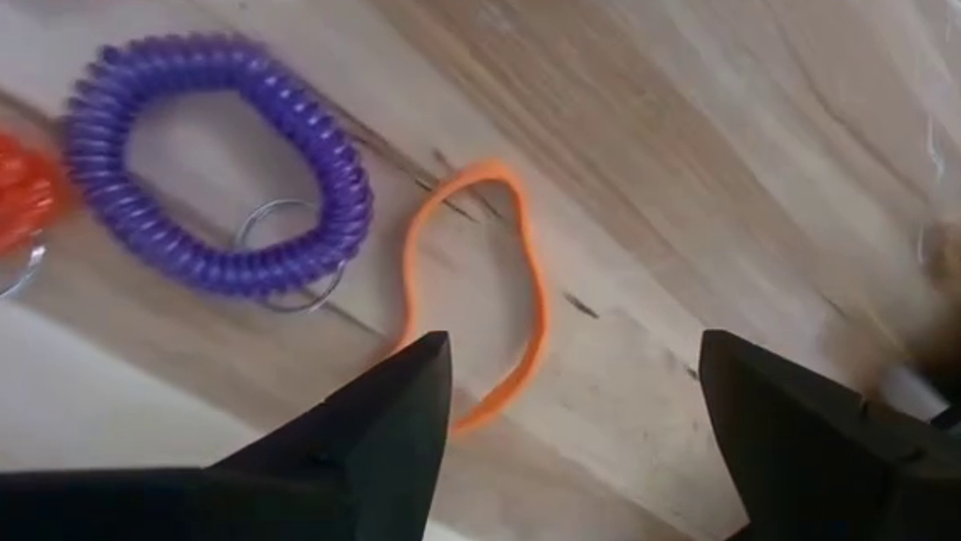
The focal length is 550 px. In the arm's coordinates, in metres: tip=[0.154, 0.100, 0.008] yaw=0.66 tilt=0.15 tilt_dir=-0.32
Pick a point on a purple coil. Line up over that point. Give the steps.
Purple coil: pixel (148, 70)
Where the gripper would land: (573, 289)
Offset right in the image ≈ -0.076 m
Offset up in the image ≈ 0.052 m
Image right, in the arm's axes = (cos(yaw), sin(yaw)) = (cos(0.66), sin(0.66)) = (0.790, 0.613)
Image up, in the arm's axes = (-sin(yaw), cos(yaw)) = (-0.613, 0.790)
Move = offset right * image right + offset up * image up = -0.076 * (0.790, 0.613) + 0.052 * (-0.613, 0.790) = (-0.092, -0.006) m
New position = tip + move = (0.154, 0.100) + (-0.092, -0.006) = (0.062, 0.094) m
Distance to move = sqrt((-0.092)^2 + (-0.006)^2) = 0.092 m
Lined up already (within 0.02 m)? 0.092 >= 0.02, so no
